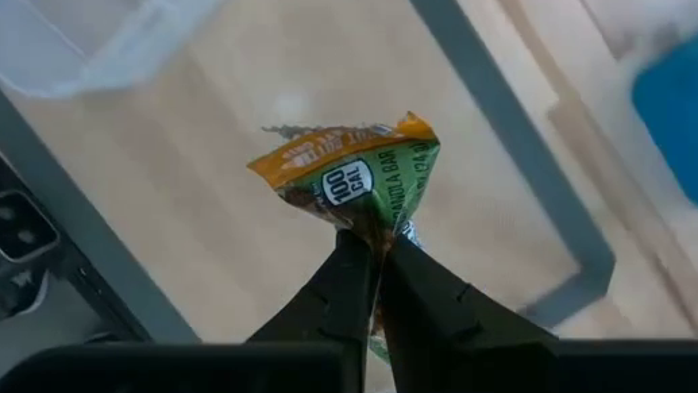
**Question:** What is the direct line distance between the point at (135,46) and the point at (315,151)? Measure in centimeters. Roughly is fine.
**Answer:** around 23cm

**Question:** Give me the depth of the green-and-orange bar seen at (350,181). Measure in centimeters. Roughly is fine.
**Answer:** around 10cm

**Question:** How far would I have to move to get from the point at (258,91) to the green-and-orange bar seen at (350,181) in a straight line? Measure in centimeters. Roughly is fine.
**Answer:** around 20cm

